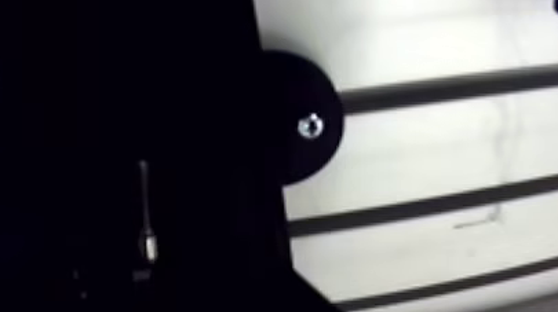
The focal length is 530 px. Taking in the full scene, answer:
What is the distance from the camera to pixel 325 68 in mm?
165

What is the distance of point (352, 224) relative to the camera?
0.669 feet

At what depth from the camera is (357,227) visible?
0.667ft

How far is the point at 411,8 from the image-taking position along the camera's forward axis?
156 millimetres

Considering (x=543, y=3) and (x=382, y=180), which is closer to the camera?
(x=543, y=3)

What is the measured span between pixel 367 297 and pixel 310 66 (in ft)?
0.390

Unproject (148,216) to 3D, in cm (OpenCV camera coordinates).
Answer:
(-4.4, 2.1, 17.6)

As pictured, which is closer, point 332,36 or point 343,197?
point 332,36

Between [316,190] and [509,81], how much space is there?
8.1 cm

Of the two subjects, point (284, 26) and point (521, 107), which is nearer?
point (284, 26)

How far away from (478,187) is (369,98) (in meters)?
0.061

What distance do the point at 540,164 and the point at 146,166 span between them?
0.492 feet

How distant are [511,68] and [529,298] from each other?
13.2cm

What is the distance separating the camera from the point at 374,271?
0.215m

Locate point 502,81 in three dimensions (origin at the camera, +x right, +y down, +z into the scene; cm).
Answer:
(8.0, -2.6, 17.6)

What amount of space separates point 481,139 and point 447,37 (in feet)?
0.144

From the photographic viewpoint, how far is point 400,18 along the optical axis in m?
0.158

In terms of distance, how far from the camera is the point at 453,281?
0.744 ft

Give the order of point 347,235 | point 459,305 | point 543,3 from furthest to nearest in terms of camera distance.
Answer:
point 459,305 → point 347,235 → point 543,3

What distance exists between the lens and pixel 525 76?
0.176 meters

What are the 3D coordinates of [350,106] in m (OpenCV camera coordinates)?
(0.024, -0.017, 0.176)

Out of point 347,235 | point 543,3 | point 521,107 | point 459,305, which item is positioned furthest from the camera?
point 459,305

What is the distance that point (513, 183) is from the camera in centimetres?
20.0
